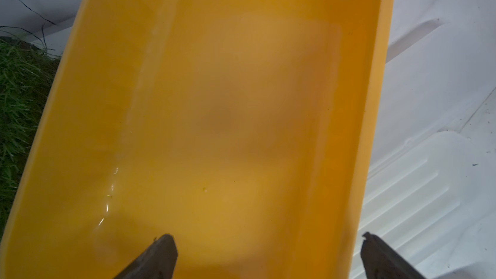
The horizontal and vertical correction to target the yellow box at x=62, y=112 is 0.173 m left and 0.028 m up.
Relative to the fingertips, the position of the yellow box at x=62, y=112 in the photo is higher.
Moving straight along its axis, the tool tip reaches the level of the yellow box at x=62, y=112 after 0.091 m.
